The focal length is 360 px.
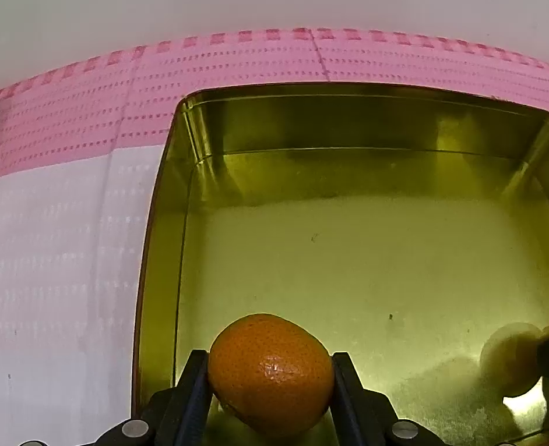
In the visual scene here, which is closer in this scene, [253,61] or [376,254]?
[376,254]

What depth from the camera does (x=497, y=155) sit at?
19.8 cm

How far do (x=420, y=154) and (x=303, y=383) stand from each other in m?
0.16

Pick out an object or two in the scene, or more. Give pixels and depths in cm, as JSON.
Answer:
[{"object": "mandarin", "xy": [270, 374], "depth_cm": 9.3}, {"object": "gold square tin", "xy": [383, 106], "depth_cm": 17.7}]

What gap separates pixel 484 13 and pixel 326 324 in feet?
1.19

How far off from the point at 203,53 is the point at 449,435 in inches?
12.59

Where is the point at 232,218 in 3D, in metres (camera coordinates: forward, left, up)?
(0.185, 0.021, 0.002)

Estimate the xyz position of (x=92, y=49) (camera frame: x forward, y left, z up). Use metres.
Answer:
(0.298, 0.178, 0.181)

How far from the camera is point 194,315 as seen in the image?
0.504 feet

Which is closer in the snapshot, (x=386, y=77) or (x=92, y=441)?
(x=92, y=441)

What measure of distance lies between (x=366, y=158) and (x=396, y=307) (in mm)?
92

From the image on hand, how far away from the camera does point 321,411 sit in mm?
97

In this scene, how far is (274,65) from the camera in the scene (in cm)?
27.2

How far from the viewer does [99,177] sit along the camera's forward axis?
20.7 cm

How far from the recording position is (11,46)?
268 mm

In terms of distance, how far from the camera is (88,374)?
0.14m

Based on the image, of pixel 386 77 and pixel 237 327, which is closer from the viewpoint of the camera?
pixel 237 327

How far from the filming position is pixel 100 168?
0.693 ft
